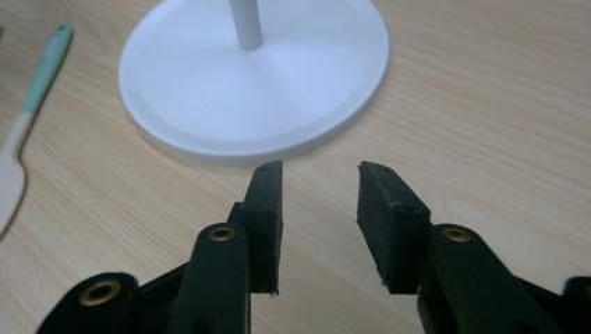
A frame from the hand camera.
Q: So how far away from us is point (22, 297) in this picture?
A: about 16.7 cm
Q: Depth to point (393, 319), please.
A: about 14.9 cm
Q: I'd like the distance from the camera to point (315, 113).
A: about 19.9 cm
